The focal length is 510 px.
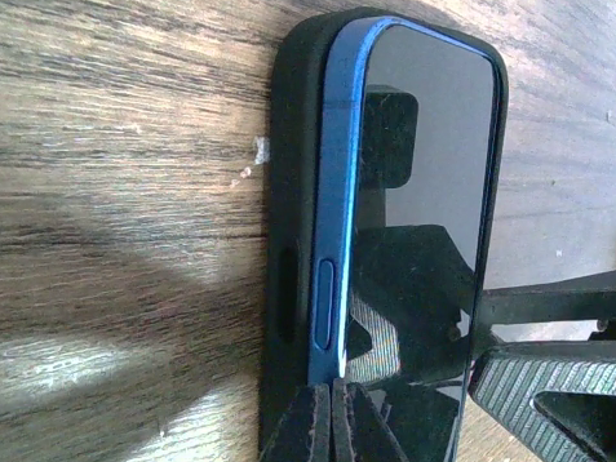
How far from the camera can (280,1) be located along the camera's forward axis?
9.2 centimetres

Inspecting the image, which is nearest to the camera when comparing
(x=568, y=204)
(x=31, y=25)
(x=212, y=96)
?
(x=31, y=25)

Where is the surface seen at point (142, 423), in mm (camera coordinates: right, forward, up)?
(-29, 89, -34)

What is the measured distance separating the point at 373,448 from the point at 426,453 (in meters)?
0.081

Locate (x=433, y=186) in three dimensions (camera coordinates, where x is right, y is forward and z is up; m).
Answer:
(0.029, 0.115, 0.010)

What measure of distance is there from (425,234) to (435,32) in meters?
0.044

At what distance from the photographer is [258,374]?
4.22 inches

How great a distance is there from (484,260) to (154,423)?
0.323 feet

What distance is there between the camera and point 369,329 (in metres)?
0.104

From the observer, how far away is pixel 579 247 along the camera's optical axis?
25.8 cm

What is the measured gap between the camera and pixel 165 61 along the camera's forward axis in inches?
3.10

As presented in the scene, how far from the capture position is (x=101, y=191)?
7.6cm

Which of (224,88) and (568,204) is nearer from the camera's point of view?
(224,88)

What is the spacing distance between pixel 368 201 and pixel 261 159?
0.86 inches

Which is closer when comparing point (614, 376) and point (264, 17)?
point (264, 17)

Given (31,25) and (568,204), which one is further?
(568,204)

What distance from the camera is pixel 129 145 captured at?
0.254 feet

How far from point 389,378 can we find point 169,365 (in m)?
0.050

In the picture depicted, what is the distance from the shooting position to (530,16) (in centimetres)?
16.4

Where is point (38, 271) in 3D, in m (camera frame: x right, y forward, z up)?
(-0.038, 0.072, -0.006)

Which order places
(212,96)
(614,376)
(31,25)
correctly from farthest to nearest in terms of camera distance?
(614,376)
(212,96)
(31,25)

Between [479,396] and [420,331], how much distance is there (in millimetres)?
25

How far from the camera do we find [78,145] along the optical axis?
0.237ft
